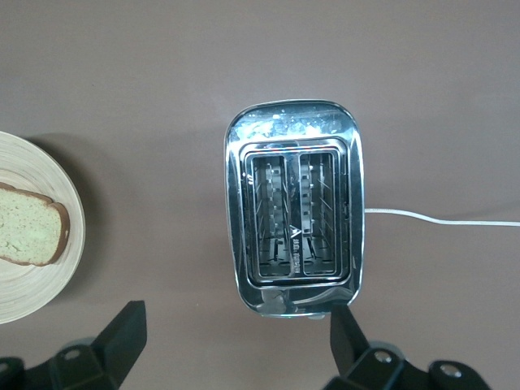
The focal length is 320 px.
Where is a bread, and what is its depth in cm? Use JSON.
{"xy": [35, 223], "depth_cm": 52.7}
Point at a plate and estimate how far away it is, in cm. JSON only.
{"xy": [28, 286], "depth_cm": 55.4}
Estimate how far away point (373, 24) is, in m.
0.487
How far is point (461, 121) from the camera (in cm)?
50.2
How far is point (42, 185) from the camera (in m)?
0.523
